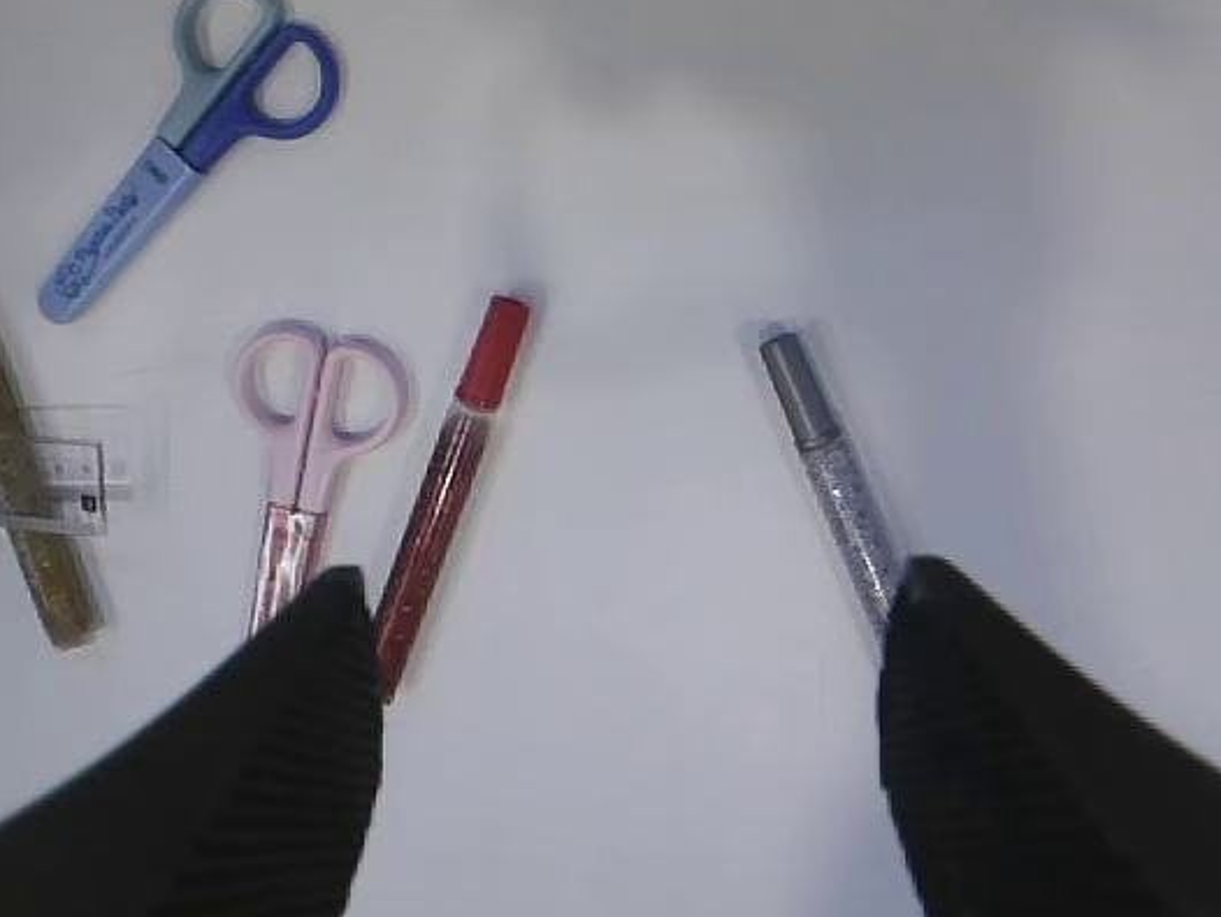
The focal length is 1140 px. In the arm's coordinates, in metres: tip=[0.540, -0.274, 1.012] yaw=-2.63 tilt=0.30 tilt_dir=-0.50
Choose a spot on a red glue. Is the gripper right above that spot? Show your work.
Red glue: pixel (449, 479)
Where the gripper would land: (726, 315)
Gap right in the image ≈ -0.081 m
Gap up in the image ≈ -0.048 m
Image right, in the arm's axes = (cos(yaw), sin(yaw)) = (cos(-2.63), sin(-2.63)) = (-0.872, -0.490)
Image up, in the arm's axes = (-sin(yaw), cos(yaw)) = (0.490, -0.872)
Move = gap right · image right + gap up · image up = -0.081 · (-0.872, -0.490) + (-0.048) · (0.490, -0.872) = (0.047, 0.082) m
Goal = tip + move = (0.540, -0.274) + (0.047, 0.082) = (0.587, -0.192) m
Distance to move = √(0.047² + 0.082²) = 0.095 m
Lined up (within 0.02 m)? 0.095 ≥ 0.02, so no
